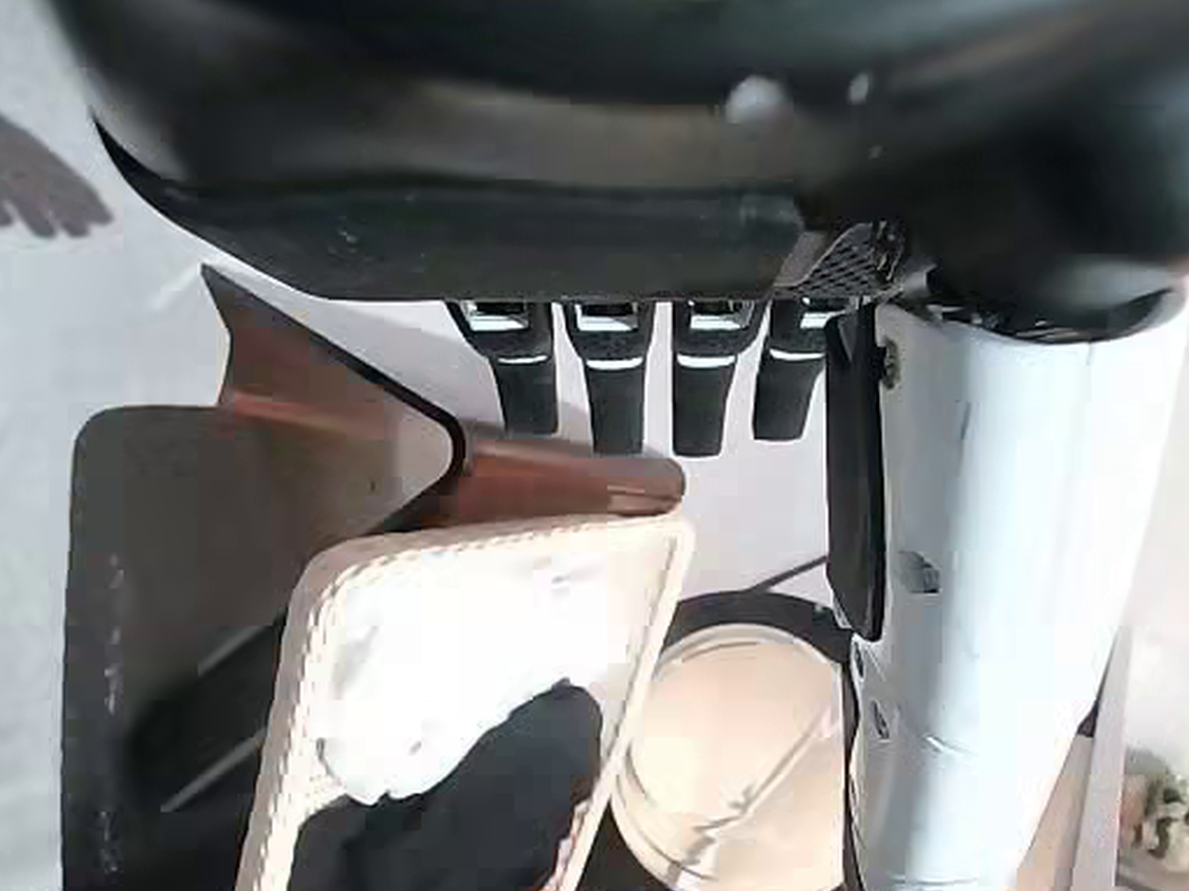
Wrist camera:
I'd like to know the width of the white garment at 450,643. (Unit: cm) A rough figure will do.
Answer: About 19 cm.
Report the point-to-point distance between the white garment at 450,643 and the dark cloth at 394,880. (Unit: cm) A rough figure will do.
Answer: About 16 cm.
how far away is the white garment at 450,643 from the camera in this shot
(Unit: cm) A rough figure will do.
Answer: About 43 cm.
